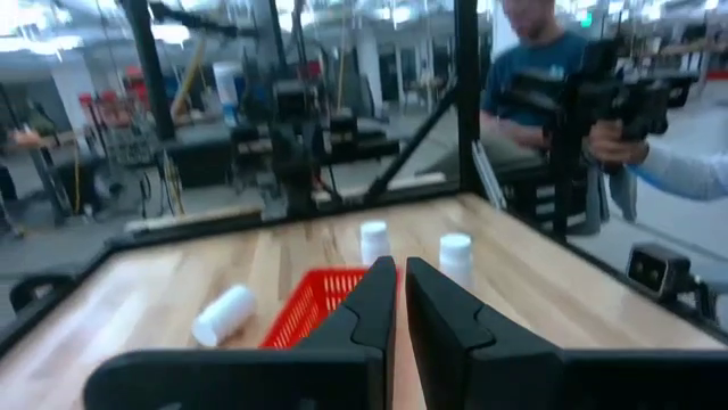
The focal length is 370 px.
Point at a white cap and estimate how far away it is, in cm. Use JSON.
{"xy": [456, 244], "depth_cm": 43.7}
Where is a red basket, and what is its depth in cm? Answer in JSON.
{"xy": [327, 284], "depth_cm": 42.4}
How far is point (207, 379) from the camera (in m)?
0.035
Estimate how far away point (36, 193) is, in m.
3.417
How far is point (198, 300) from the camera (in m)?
0.520
